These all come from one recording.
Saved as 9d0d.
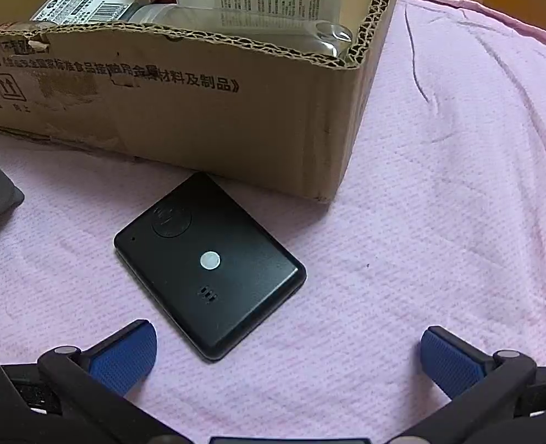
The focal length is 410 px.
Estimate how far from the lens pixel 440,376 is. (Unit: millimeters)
115 mm, roughly.
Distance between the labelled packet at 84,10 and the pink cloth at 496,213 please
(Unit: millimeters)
They're about 268 mm apart.
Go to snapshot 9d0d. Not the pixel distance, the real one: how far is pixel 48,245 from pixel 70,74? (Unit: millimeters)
About 79 mm apart.
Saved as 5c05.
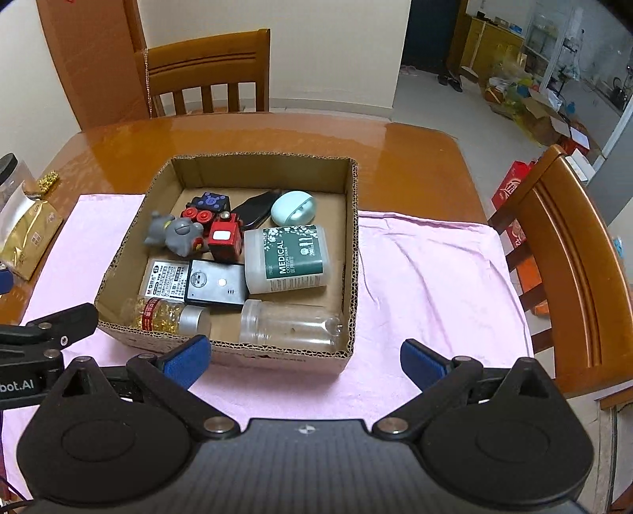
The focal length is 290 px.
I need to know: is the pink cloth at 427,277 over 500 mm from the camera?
no
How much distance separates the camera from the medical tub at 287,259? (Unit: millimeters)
I'd estimate 284 mm.
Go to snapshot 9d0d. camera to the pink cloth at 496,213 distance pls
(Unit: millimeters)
Estimated at 172 mm.
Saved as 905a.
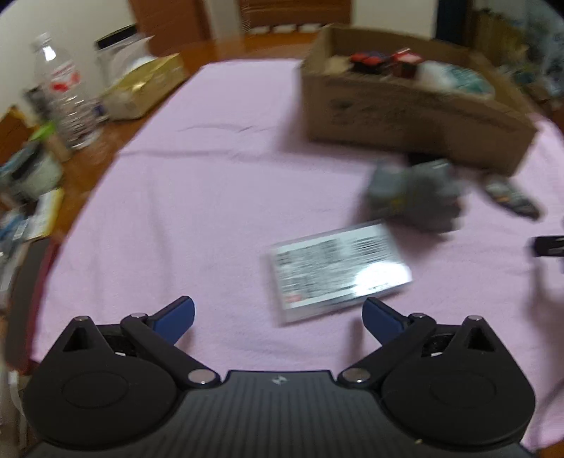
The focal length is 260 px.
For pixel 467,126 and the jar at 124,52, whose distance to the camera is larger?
The jar at 124,52 is deeper.
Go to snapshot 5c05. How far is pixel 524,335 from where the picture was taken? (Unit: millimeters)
Depth: 301 mm.
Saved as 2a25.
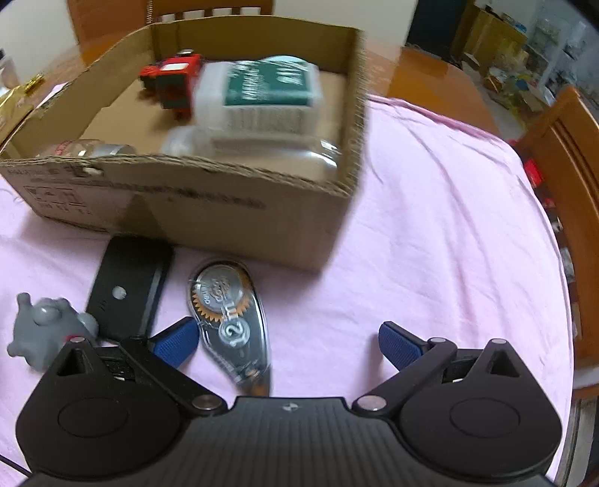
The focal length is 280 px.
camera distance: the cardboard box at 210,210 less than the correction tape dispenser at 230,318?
yes
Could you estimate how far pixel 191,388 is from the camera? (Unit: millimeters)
Estimated at 62 mm.
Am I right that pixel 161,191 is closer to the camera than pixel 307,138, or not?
yes
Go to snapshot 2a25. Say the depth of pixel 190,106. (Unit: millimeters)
That's 186 mm.
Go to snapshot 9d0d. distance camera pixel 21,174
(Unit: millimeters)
Maybe 191 mm.
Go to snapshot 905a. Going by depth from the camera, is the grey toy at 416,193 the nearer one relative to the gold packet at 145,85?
yes
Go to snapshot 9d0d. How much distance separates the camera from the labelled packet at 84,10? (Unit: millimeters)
Around 220 mm.
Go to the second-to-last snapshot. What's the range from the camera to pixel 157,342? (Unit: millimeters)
Around 74 mm.
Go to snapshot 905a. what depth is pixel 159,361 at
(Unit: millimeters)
It's 65 mm away.
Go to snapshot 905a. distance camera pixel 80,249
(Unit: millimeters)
Looks like 214 mm.
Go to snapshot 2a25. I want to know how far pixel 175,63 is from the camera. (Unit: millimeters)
Roughly 162 mm.
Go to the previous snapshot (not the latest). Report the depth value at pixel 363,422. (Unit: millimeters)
I'd say 43 mm.
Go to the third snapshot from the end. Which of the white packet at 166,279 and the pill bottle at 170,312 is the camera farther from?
It would be the white packet.
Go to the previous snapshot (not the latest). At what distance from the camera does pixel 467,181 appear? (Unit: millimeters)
That's 209 mm.
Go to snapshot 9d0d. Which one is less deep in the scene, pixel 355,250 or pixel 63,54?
Pixel 63,54.
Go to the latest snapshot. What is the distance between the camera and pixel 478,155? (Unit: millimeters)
It's 236 mm away.
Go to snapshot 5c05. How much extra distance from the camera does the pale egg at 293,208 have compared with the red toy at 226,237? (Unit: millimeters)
61 mm farther.
